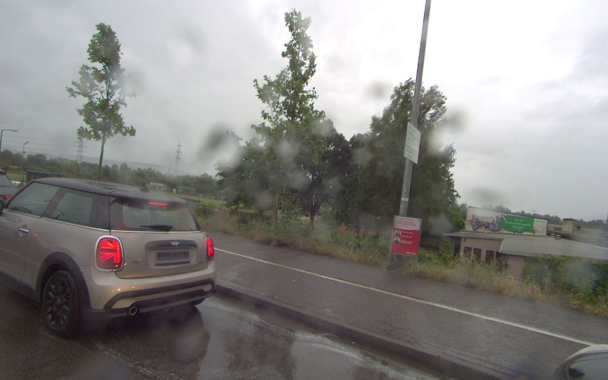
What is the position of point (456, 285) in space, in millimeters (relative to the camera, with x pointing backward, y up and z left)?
(-7228, -1986, -3301)

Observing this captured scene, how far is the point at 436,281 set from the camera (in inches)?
286

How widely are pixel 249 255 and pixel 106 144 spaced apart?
1360 centimetres

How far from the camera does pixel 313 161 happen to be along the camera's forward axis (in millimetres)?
10987

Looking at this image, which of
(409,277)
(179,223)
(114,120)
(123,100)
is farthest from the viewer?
(123,100)

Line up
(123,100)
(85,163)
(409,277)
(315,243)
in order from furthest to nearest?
(85,163) > (123,100) > (315,243) > (409,277)

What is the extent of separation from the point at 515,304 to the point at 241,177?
42891 mm

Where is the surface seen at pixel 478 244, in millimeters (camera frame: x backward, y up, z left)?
(-34455, -5372, -17845)

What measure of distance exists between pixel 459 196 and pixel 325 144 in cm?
4708

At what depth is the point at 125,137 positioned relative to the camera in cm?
1699

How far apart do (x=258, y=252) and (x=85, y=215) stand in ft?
15.5

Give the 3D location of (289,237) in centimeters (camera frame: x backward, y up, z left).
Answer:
(-973, -131, 40)

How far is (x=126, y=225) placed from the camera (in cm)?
349

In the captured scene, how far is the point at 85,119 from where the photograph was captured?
17183mm

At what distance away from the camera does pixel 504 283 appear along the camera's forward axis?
690 centimetres

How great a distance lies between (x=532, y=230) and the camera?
47.4 meters

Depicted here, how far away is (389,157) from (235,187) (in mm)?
19327

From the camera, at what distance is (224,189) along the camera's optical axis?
4446 centimetres

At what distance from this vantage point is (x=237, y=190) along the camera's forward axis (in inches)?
1680

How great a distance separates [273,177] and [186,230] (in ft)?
124

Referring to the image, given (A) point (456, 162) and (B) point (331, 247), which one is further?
(A) point (456, 162)

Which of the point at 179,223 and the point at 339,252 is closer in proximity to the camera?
the point at 179,223

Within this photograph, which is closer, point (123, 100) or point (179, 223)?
point (179, 223)
